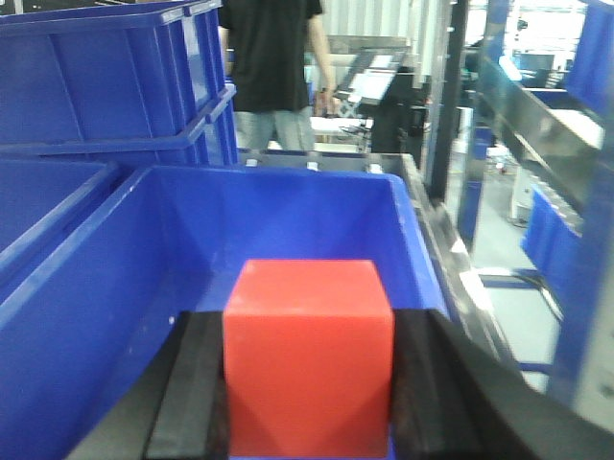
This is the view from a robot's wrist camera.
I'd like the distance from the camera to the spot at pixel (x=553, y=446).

6.4 centimetres

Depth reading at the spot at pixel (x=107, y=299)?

51.8 centimetres

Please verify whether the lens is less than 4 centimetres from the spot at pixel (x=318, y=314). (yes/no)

no

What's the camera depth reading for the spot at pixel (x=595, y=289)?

38.1 centimetres

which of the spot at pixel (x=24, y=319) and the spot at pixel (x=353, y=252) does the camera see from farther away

the spot at pixel (x=353, y=252)

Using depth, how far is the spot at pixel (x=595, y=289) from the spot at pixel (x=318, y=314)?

36.6 centimetres

